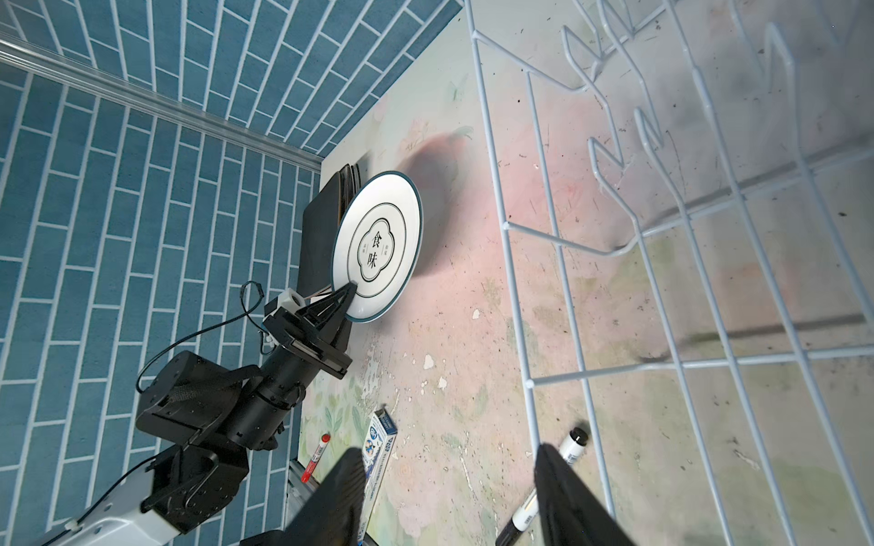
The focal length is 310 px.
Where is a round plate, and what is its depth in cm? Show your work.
Location: (378, 243)
Edge pixels: (358, 321), (395, 171)
Size in pixels = sqrt((395 - 358)**2 + (321 - 171)**2) = 154 px
Physical size ~ 17.4 cm
Depth = focal length * physical size / size in pixels = 310 * 17.4 / 154 = 35.0 cm
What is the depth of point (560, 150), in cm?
29.1
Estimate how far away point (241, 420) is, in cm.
31.9
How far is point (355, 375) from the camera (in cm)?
55.1
